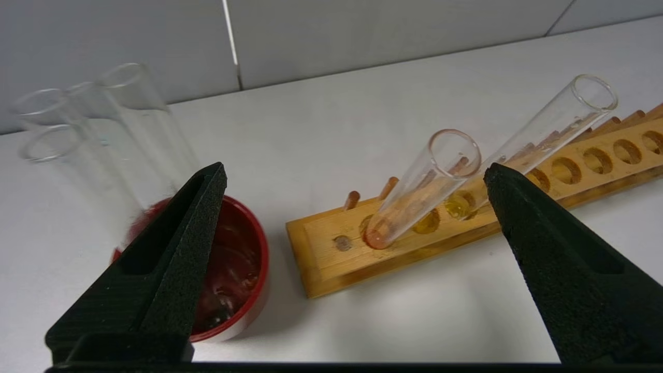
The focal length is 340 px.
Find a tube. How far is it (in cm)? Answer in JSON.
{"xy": [586, 100], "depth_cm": 13.0}
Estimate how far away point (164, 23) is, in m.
0.254
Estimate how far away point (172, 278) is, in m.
0.079
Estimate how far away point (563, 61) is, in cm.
41.0
